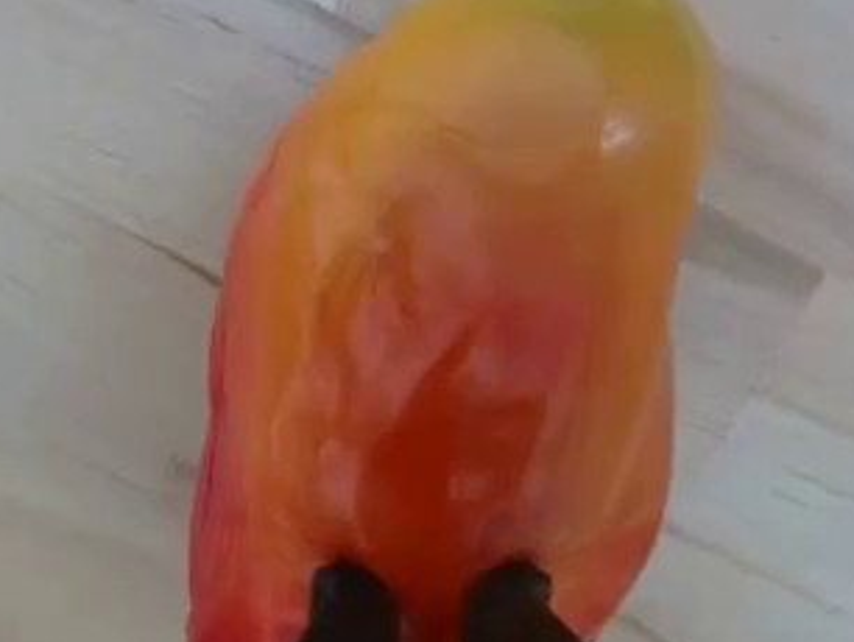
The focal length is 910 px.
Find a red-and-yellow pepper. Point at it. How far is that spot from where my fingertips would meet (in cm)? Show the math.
Where the fingertips would meet: pixel (392, 607), depth ≈ 10.9 cm
Red-and-yellow pepper: pixel (456, 364), depth ≈ 10.5 cm
Ahead = object depth - fingertip depth = 10.5 - 10.9 = -0.4 cm
Right of the fingertips ≈ 0.7 cm
Down from the fingertips ≈ -2.9 cm
Distance = √(ahead² + right² + down²) = √((-0.4)² + 0.7² + (-2.9)²) = 3.0 cm
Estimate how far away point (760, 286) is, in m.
0.147
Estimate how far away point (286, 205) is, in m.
0.114
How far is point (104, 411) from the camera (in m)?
0.156
